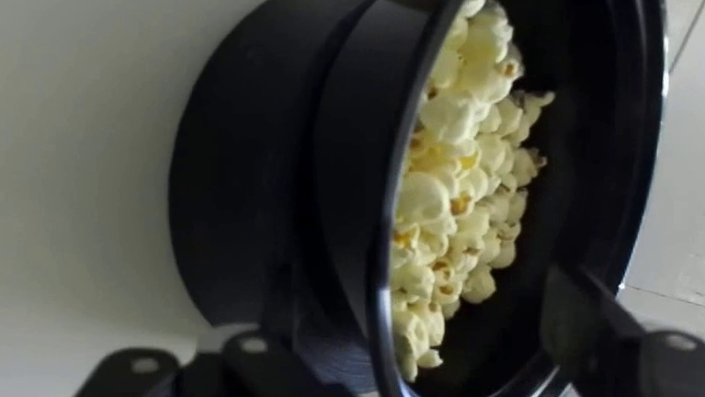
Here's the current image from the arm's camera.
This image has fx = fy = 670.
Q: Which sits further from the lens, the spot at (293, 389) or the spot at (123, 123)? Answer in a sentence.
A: Of the two, the spot at (123, 123) and the spot at (293, 389), the farther is the spot at (123, 123).
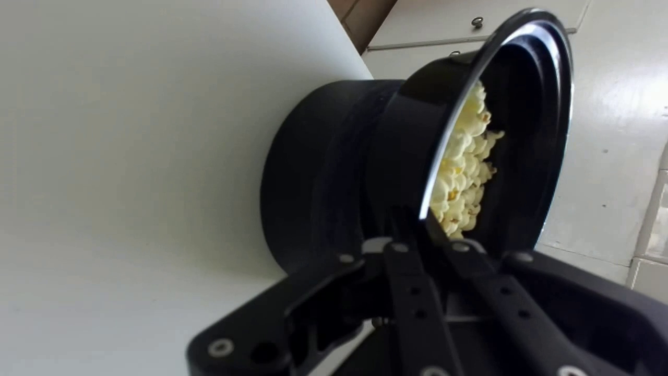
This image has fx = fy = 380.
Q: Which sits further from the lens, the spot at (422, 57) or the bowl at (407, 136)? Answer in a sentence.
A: Of the two, the bowl at (407, 136) and the spot at (422, 57), the farther is the spot at (422, 57).
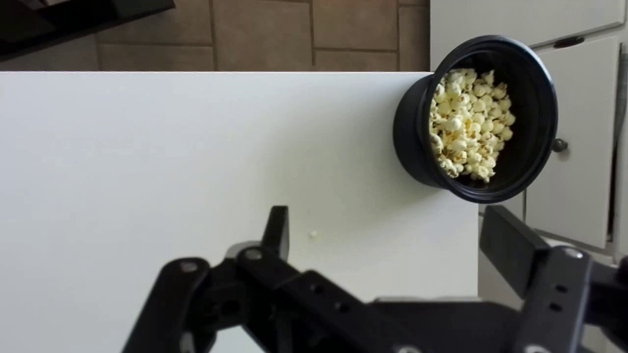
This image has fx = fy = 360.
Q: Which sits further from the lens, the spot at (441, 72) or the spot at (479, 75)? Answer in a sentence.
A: Of the two, the spot at (479, 75) and the spot at (441, 72), the farther is the spot at (479, 75).
